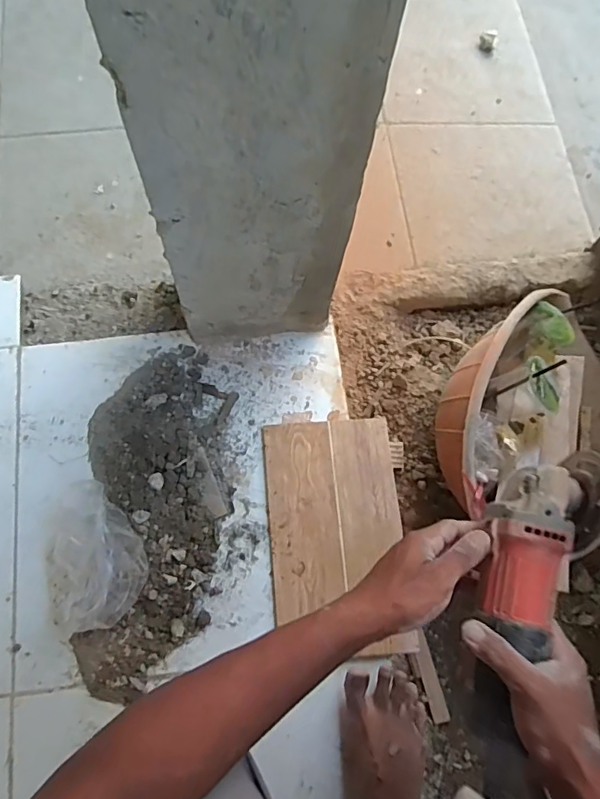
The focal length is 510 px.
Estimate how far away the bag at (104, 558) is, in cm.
67.1
